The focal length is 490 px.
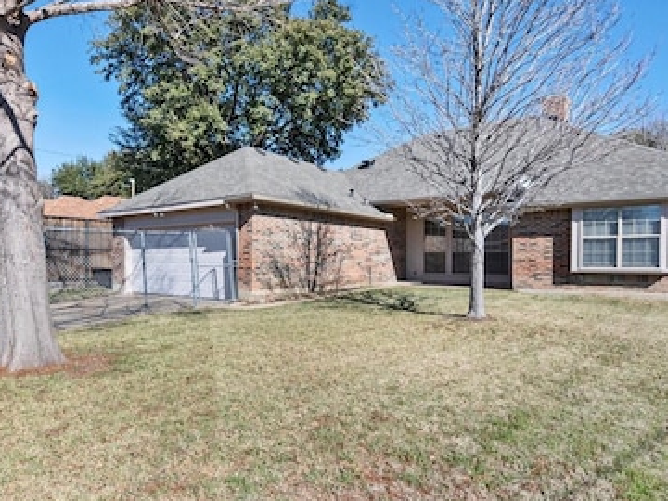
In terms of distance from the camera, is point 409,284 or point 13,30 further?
point 409,284

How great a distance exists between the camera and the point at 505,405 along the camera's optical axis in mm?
4151

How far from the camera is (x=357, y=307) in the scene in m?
10.1

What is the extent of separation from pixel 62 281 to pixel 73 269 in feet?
1.77

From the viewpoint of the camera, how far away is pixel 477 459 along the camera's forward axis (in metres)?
3.12

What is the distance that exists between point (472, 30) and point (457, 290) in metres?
7.16

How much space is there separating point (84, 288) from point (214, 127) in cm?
834

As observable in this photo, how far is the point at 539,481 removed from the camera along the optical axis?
2.85 meters

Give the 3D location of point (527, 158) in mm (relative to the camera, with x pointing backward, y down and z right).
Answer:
(-8230, -1449, 3022)

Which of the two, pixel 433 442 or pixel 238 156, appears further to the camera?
pixel 238 156

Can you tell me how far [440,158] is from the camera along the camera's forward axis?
9076 mm

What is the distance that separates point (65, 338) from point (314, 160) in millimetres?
17230

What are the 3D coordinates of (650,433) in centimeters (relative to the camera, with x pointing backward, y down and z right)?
(-360, 126, 215)

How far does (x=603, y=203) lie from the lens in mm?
12211

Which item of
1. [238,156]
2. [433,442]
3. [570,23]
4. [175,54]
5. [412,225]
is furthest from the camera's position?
[412,225]

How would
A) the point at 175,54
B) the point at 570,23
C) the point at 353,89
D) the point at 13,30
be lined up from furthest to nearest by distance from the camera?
the point at 353,89 > the point at 570,23 > the point at 175,54 > the point at 13,30

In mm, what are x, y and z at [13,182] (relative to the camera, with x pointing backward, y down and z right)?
(-4675, -681, -3224)

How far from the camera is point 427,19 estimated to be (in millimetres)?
8256

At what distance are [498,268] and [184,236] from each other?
9209 millimetres

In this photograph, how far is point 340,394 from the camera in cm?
434

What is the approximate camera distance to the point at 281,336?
6.84m

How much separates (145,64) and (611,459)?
70.2 ft
